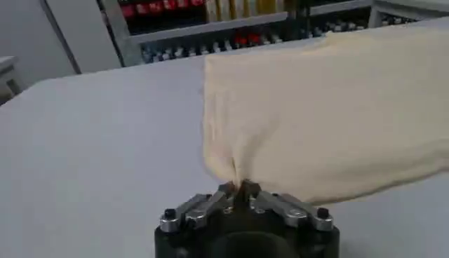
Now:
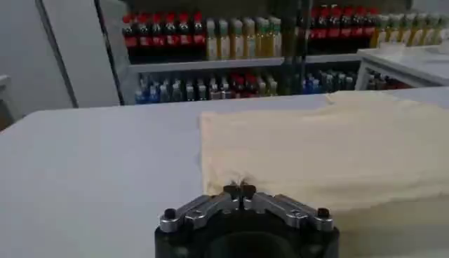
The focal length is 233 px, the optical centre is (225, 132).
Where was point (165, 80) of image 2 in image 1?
[167, 49]
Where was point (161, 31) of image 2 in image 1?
out of view
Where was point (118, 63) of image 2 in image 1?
[118, 36]
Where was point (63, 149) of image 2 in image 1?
[69, 109]
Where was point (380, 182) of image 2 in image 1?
[377, 107]
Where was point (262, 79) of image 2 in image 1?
[266, 38]
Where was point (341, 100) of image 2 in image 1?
[344, 41]
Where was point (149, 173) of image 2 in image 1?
[148, 120]
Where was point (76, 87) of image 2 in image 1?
[82, 67]
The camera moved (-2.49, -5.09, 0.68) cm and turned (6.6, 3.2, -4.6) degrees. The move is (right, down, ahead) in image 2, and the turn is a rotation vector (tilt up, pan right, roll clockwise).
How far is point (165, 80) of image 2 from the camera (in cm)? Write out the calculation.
In image 1: (167, 49)
Lens distortion: small
Without the rotation = (167, 49) rotated by (-6.6, -3.2, 4.6) degrees = (161, 72)
Disparity in y = 72 − 80 = -8 px, too small to triangulate
Depth by eye ≈ 140.6 cm
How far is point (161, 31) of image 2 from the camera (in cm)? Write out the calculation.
In image 1: out of view, so can't triangulate
Depth by eye ≈ 119.6 cm
